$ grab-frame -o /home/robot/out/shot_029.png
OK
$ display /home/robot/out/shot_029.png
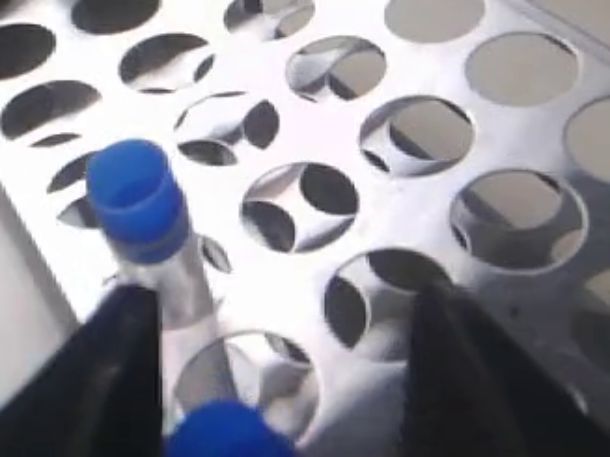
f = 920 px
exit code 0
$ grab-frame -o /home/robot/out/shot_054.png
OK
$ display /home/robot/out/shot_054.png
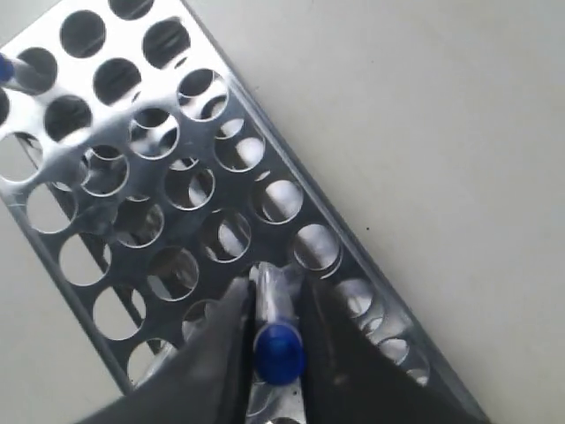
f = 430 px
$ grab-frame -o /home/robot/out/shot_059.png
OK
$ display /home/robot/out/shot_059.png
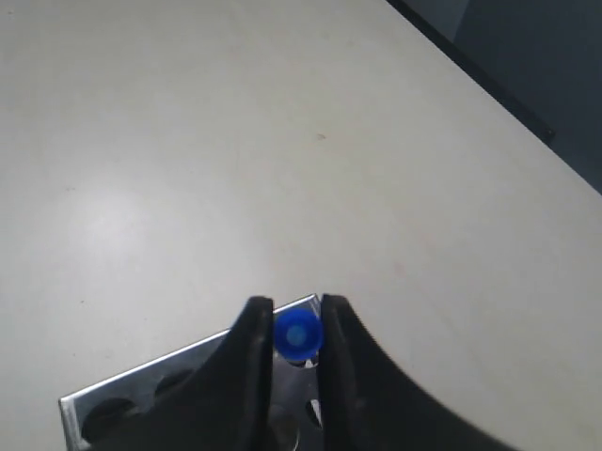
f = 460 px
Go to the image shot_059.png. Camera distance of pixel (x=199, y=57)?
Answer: Its depth is about 476 mm.
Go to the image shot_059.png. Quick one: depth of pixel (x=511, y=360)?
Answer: 298 mm, roughly.
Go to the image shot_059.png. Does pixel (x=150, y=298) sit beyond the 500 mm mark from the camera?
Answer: no
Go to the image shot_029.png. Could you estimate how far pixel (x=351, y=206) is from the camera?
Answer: Maybe 169 mm.
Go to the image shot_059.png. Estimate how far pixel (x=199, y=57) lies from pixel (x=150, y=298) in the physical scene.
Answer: ~276 mm
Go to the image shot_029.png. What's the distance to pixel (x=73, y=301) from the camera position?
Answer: Pixel (x=73, y=301) sits about 153 mm away.
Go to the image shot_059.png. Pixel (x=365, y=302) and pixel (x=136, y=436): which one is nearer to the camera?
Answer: That would be pixel (x=136, y=436).
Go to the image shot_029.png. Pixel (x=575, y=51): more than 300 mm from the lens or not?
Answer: no
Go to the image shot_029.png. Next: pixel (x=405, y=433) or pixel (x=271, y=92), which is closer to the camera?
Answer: That would be pixel (x=405, y=433).
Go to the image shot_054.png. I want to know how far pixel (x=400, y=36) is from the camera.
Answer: About 259 mm.
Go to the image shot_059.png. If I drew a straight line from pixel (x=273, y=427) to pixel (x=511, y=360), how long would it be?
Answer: Somewhere around 188 mm.
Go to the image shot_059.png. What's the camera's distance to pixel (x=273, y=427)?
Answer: 179 mm or so.
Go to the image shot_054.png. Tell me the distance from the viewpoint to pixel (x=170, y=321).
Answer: Close to 177 mm.
